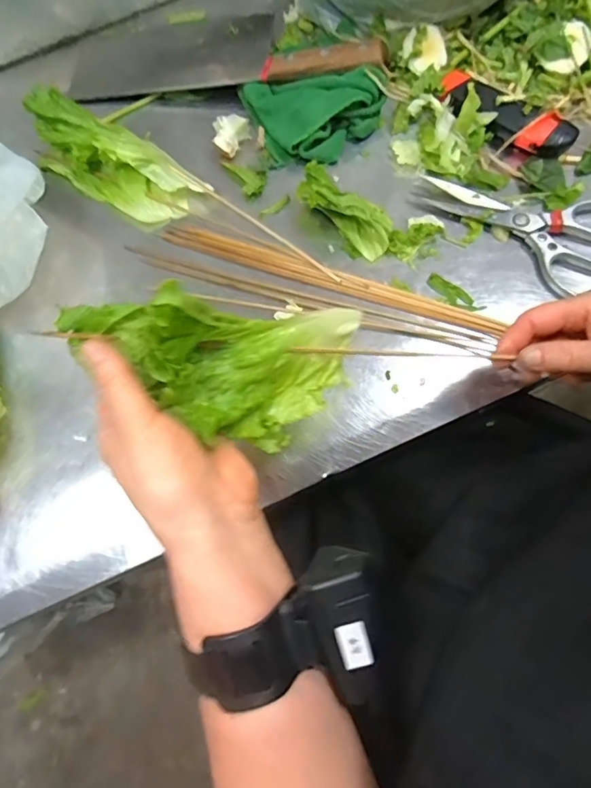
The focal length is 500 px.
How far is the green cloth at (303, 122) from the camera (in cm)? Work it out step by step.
Edges: (251, 115), (385, 98)
Physical size ≈ 13.7 cm
Size in pixels = sqrt((385 - 251)^2 + (115 - 98)^2) = 135 px
Distance from the camera = focal length * physical size / size in pixels = 500 * 13.7 / 135 = 50.7 cm
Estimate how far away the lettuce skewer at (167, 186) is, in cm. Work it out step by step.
Edges: (36, 127), (341, 278)
Physical size ≈ 33.3 cm
Size in pixels = sqrt((341 - 36)^2 + (278 - 127)^2) = 340 px
Distance from the camera = focal length * physical size / size in pixels = 500 * 33.3 / 340 = 49.0 cm
